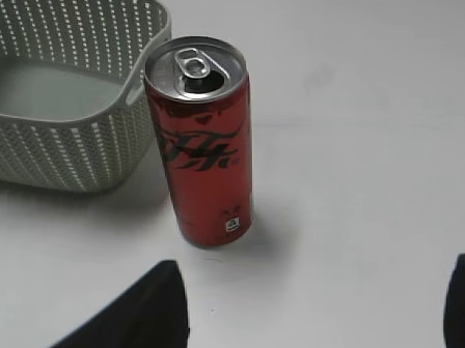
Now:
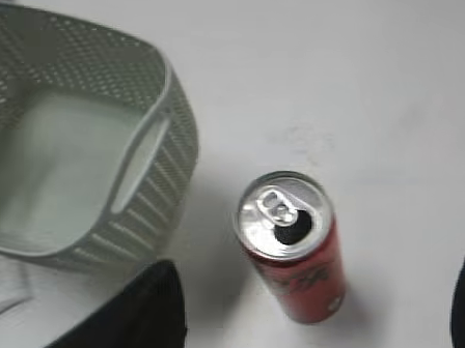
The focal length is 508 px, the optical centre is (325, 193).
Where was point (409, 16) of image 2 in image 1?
[315, 5]
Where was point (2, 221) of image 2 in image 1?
out of view
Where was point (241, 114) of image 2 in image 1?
hidden
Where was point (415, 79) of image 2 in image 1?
[322, 51]
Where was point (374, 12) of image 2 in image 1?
[282, 1]
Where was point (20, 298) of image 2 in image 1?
out of view
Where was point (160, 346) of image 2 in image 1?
on the gripper
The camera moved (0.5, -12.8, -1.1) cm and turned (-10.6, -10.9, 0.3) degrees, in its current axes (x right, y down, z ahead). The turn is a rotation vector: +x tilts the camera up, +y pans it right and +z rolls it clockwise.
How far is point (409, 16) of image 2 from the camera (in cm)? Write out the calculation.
Match in image 1: (315, 5)
Lens distortion: small
Corrected for the turn = (315, 5) rotated by (10.6, 10.9, -0.3) degrees = (415, -116)
Shift in y = -116 - 16 = -132 px
Pixels from centre = -116 - 193 = -309 px
Depth = (focal length * move down - pixels from centre * move ahead) / shift = (508 * (-12.8) - (-309) * (-1.1)) / (-132) = (-6502.4 - 339.9) / (-132) = -6842.3 / (-132) = 51.8 cm
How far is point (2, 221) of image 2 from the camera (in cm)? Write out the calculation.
Match in image 1: out of view, so can't triangulate
Depth: about 37.7 cm
